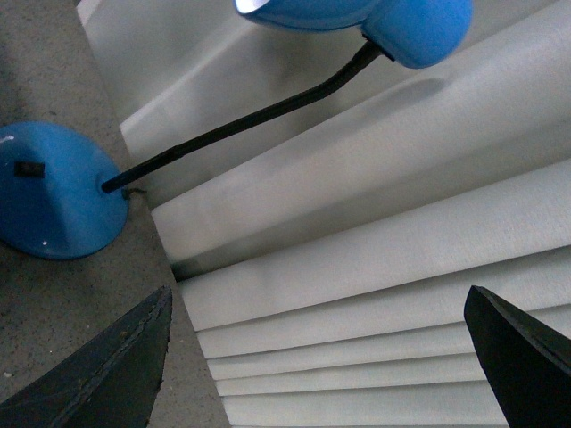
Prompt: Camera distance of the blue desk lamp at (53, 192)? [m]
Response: 0.32 m

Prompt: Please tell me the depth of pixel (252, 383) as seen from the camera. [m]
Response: 0.41 m

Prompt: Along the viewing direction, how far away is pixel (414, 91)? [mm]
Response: 263 mm

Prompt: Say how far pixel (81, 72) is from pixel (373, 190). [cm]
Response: 37 cm

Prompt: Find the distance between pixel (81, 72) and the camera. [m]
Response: 0.42 m

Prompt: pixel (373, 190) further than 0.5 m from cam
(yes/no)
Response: no

